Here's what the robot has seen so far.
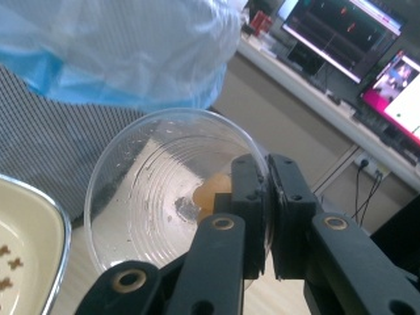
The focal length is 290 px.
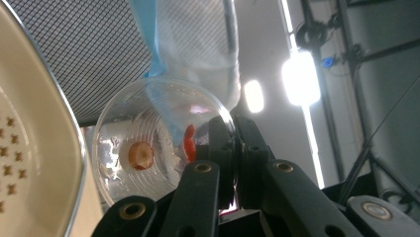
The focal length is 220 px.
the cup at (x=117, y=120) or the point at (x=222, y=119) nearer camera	The point at (x=222, y=119).
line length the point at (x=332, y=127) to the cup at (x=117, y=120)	2.826 m.
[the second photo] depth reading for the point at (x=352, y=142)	2.476 m.
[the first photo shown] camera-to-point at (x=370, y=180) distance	1.397 m.
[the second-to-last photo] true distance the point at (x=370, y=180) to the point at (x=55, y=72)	1.539 m.
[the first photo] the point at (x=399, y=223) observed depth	1.159 m.
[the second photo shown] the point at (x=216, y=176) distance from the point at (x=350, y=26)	2.775 m.
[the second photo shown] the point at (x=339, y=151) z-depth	2.506 m.
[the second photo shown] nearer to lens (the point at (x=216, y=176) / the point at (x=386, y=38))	The point at (x=216, y=176).
